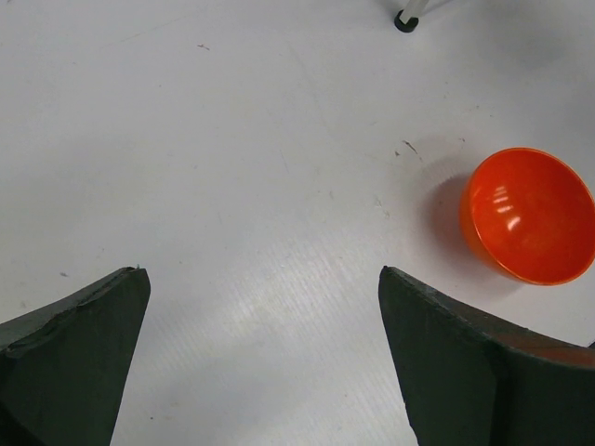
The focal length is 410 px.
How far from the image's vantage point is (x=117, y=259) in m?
0.31

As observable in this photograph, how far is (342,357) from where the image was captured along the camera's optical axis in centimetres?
33.3

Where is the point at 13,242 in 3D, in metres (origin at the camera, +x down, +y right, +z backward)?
(0.015, -0.225, -0.300)

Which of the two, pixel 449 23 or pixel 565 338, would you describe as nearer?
pixel 565 338

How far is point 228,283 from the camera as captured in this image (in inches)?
13.17

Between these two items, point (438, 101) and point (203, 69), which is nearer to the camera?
point (203, 69)

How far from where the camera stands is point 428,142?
15.96 inches

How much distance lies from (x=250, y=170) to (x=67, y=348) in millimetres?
284

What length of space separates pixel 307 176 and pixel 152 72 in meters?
0.17

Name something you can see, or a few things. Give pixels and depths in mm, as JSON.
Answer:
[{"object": "glossy red-orange round bowl", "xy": [531, 216], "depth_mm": 369}]

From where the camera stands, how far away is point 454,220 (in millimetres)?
382

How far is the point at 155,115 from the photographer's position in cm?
35.0

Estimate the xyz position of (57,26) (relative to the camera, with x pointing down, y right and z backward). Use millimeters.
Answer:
(-180, -219, -350)

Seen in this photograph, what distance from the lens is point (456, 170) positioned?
0.40 m

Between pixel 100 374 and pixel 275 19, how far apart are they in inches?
15.29

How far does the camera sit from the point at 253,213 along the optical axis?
353mm

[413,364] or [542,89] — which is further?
[542,89]
